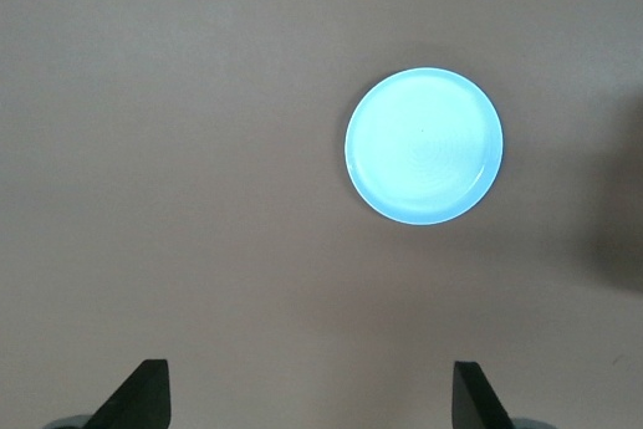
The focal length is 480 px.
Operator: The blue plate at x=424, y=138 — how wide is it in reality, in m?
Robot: 0.185 m
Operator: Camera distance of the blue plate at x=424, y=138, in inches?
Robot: 22.8 in
